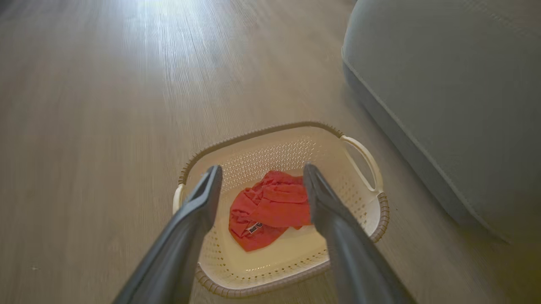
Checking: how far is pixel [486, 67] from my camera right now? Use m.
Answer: It's 0.270 metres away.
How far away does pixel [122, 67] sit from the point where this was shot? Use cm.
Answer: It's roughly 71.0 centimetres from the lens.
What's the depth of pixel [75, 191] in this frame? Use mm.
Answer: It's 475 millimetres away.
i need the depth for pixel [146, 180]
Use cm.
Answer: Its depth is about 48.9 centimetres.
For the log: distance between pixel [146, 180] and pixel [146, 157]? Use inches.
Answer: Close to 2.6 inches.
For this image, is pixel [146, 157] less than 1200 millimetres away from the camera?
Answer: Yes
